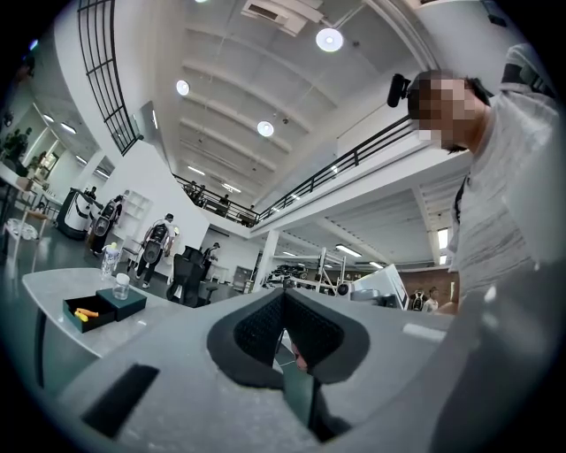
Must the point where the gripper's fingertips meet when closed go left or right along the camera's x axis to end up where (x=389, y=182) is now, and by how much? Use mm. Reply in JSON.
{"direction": "right", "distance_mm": 1307}

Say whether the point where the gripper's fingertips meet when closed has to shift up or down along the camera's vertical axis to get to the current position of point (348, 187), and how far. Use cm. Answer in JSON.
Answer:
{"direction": "up", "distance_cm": 62.1}

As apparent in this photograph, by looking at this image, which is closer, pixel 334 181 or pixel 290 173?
pixel 334 181

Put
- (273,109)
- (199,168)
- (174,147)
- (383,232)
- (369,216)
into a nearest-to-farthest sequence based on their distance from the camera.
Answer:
1. (369,216)
2. (383,232)
3. (273,109)
4. (174,147)
5. (199,168)

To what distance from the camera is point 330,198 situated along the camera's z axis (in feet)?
7.430

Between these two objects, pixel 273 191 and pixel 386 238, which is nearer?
pixel 386 238

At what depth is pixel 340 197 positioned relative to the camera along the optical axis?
6.775 ft

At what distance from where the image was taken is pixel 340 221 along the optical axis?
10.580 feet

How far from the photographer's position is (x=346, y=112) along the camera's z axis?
10.225 ft

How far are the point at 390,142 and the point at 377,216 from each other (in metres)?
1.572

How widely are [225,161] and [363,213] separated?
7498 millimetres

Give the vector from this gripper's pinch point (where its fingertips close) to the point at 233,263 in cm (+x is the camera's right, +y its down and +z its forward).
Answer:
(-242.6, 191.4, 601.8)

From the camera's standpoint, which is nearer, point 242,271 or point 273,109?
point 273,109

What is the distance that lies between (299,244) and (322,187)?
3106mm

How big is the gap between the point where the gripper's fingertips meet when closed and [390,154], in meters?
2.091

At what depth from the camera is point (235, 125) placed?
504.1 centimetres

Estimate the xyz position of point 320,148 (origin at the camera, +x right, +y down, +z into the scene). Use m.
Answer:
(1.236, -2.508, 4.071)

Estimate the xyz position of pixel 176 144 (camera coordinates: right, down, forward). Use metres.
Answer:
(-5.999, -4.379, 5.650)

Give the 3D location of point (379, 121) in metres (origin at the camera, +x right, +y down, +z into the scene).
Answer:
(2.099, -2.215, 2.125)

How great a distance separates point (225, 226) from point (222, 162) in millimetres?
4074

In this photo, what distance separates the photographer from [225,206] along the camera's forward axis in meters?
6.123

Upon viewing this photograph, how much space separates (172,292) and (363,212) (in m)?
3.654

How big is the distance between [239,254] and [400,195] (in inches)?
255.97

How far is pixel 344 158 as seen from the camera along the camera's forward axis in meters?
2.666

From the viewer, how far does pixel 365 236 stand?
3606 mm

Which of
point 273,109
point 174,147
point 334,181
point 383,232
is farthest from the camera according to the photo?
point 174,147

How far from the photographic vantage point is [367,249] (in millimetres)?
4047
